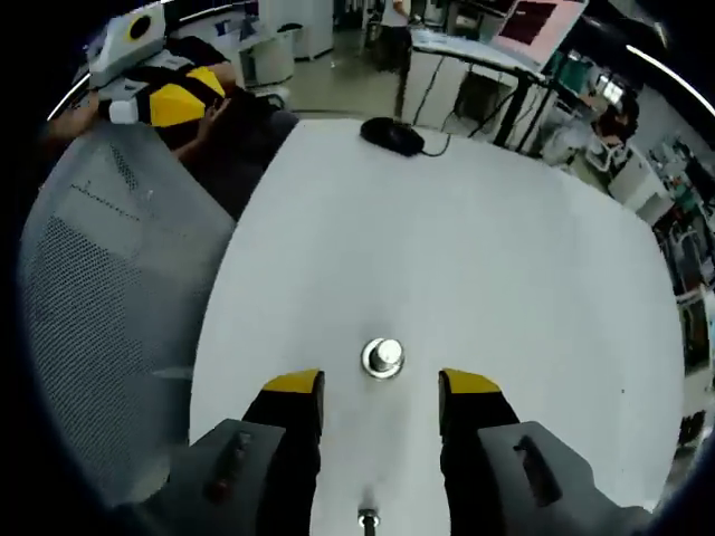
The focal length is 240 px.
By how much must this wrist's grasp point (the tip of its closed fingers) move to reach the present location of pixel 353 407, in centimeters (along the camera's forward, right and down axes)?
(5.7, -2.8, 6.9)

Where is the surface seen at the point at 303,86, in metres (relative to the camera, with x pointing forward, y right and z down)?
(2.164, -0.844, -2.207)

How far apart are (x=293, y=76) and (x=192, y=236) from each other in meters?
3.501

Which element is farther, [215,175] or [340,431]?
[215,175]

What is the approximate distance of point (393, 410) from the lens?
18.5cm

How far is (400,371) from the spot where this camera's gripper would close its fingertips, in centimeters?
8.0

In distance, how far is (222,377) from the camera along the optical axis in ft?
0.603

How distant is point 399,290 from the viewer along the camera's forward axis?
23.9 centimetres

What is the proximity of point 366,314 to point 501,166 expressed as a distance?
1.169ft

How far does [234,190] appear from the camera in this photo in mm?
600

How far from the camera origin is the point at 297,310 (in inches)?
8.80

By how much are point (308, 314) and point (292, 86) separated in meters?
3.161

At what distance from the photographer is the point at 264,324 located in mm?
215

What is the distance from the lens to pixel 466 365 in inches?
8.08

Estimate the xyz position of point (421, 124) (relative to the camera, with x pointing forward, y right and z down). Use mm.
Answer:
(1660, 403, -1176)

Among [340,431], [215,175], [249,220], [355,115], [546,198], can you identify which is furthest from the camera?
[355,115]

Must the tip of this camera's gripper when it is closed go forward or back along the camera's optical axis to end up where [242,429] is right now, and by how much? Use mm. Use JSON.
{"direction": "back", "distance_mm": 72}

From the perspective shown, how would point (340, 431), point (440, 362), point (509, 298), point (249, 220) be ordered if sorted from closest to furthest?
point (340, 431), point (440, 362), point (509, 298), point (249, 220)

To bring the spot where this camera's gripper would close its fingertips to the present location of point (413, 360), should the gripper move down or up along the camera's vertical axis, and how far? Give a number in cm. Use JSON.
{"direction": "down", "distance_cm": 3.1}

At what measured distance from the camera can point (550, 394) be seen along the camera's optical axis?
185 millimetres

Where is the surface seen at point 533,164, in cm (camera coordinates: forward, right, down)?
(38.3, 34.2, -21.9)

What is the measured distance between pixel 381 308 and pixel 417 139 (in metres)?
0.274

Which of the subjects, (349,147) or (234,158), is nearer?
(349,147)

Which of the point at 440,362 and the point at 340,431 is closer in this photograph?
the point at 340,431

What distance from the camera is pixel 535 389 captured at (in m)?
0.190

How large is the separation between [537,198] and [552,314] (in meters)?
0.216

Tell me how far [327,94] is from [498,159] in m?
2.454
